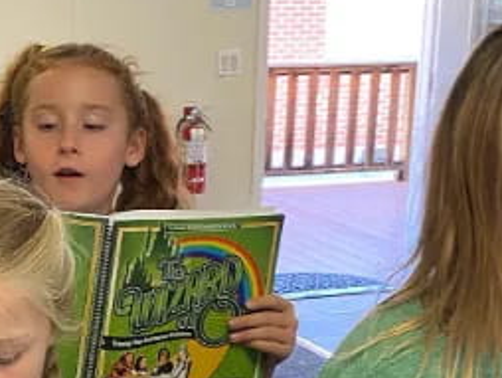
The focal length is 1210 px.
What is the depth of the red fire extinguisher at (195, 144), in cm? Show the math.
Edges: (193, 105), (193, 194)
Actual span ~ 32.7 cm
Span in pixels = 194 - 105 = 89 px
Distance = focal length * actual span / span in pixels = 1210 * 32.7 / 89 = 444.6 cm
